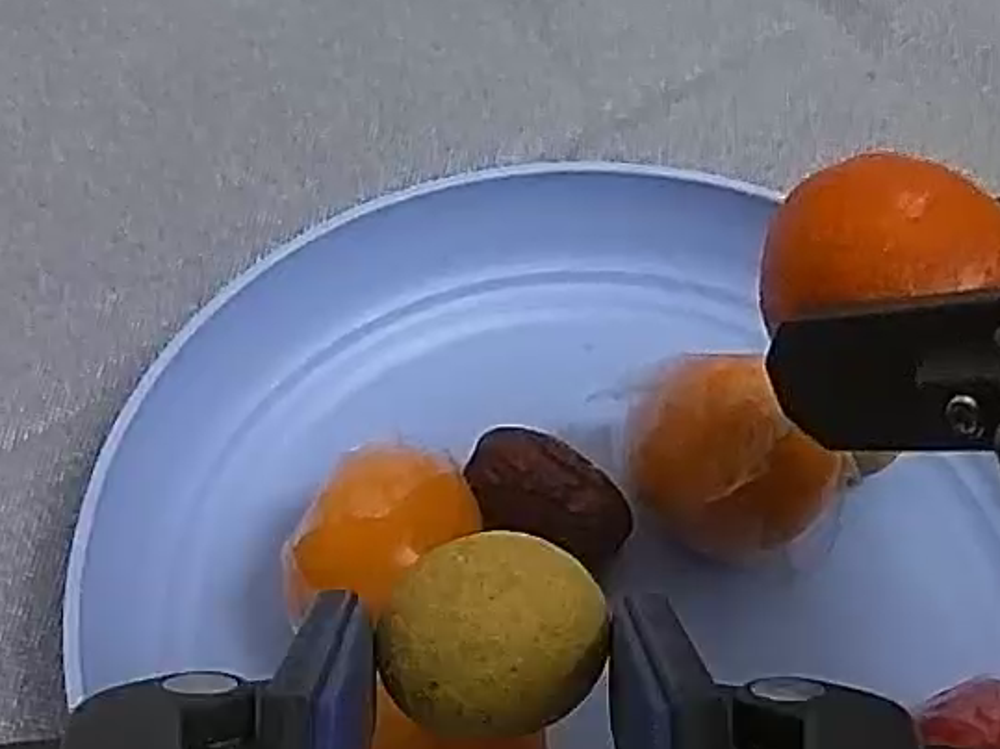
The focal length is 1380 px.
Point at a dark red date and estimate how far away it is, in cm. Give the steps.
Position in the image: (544, 492)
Endpoints: (467, 460), (631, 530)
Apparent size = √((631 − 467)² + (530 − 460)²) = 178 px
Real size ≈ 3.2 cm
Depth = focal length × real size ÷ apparent size = 1380 × 3.2 ÷ 178 = 24.8 cm
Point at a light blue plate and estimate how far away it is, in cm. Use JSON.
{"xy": [243, 427], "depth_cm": 25.1}
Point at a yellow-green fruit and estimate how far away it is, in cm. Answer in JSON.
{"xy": [488, 633], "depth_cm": 14.3}
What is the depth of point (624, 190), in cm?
28.8
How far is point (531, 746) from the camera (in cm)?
20.3
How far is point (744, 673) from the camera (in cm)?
24.0
